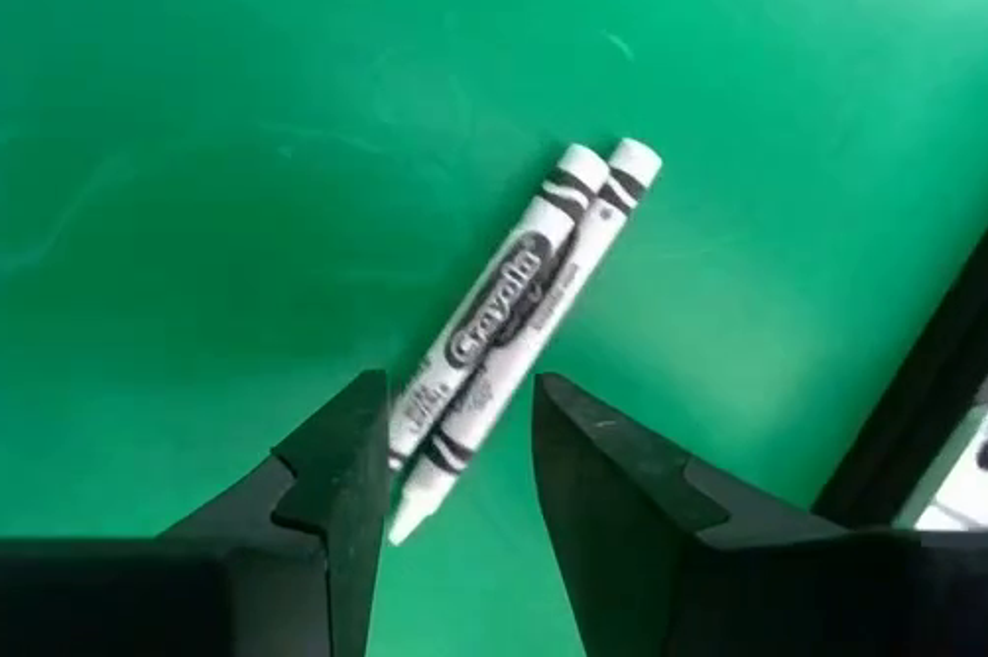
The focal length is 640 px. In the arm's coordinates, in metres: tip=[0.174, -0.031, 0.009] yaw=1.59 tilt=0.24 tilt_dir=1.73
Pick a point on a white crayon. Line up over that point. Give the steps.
White crayon: at (467, 423)
Where the gripper would land: (450, 370)
Gap right in the image ≈ 0.004 m
Gap up in the image ≈ -0.011 m
Image right, in the arm's axes = (cos(yaw), sin(yaw)) = (cos(1.59), sin(1.59)) = (-0.019, 1.000)
Image up, in the arm's axes = (-sin(yaw), cos(yaw)) = (-1.000, -0.019)
Move = gap right × image right + gap up × image up = 0.004 × (-0.019, 1.000) + (-0.011) × (-1.000, -0.019) = (0.011, 0.004) m
Target = tip + move = (0.174, -0.031) + (0.011, 0.004) = (0.185, -0.027) m
Length of the move = √(0.011² + 0.004²) = 0.012 m
Lined up before the move (within 0.02 m)? 0.012 < 0.02, so yes
